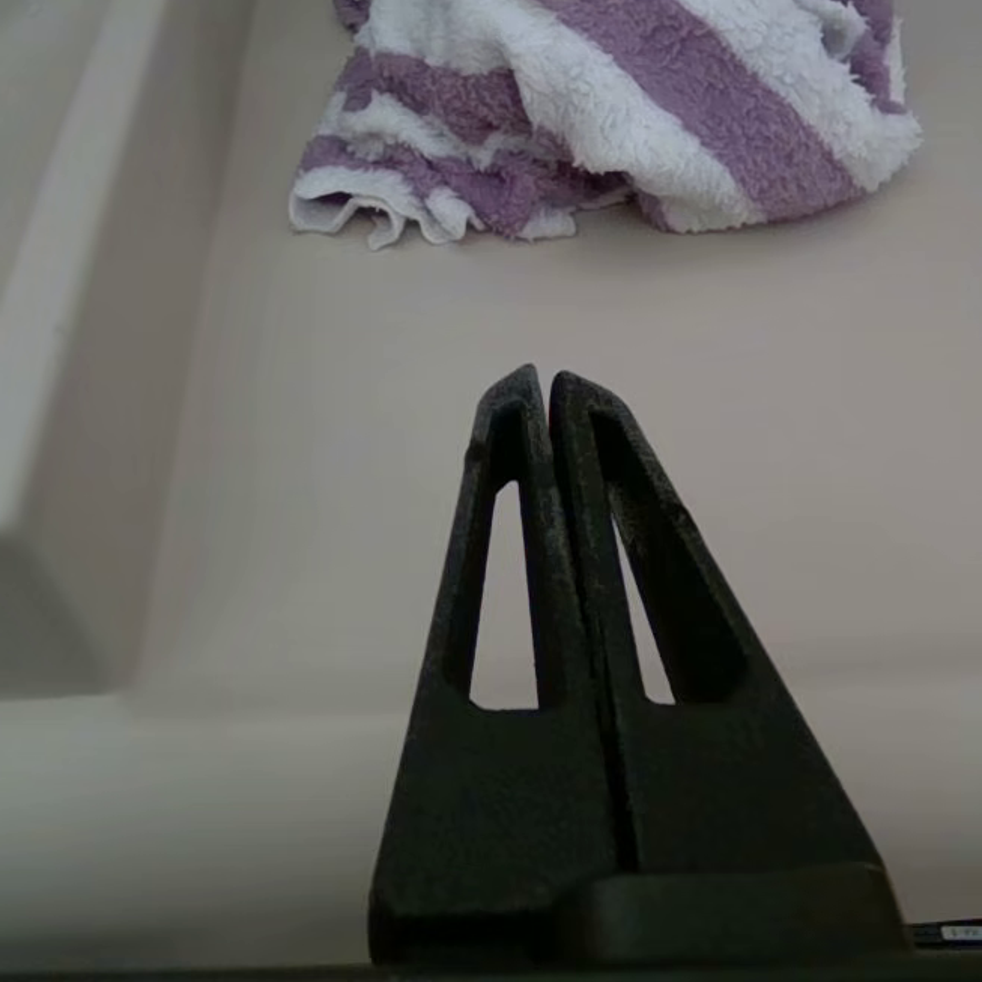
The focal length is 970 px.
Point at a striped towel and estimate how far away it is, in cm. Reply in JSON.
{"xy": [623, 47], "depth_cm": 24.0}
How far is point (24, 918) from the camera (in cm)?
17.3
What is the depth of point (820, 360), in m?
0.26
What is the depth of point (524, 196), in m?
0.27
